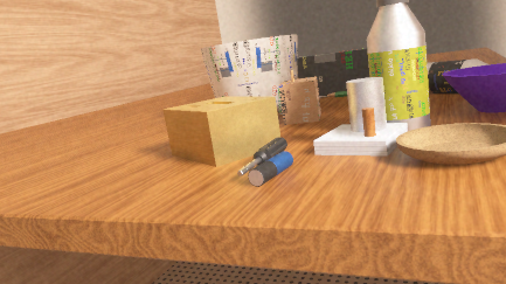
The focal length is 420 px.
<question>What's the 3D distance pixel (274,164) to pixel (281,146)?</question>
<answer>7 centimeters</answer>
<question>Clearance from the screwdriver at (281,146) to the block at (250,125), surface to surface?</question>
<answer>1 centimeter</answer>
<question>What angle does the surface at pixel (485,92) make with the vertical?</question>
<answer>39 degrees</answer>
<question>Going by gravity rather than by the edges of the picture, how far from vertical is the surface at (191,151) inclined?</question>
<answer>0 degrees</answer>
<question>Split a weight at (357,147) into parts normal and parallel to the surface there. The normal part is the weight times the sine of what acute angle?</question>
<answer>0 degrees</answer>
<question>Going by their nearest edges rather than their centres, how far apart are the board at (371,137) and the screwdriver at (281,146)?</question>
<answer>3 centimeters</answer>
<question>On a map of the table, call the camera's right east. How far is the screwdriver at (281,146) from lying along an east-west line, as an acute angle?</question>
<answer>66 degrees</answer>
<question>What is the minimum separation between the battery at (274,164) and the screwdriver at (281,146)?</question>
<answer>1 centimeter</answer>
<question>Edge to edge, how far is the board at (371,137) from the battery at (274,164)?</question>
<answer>4 centimeters</answer>
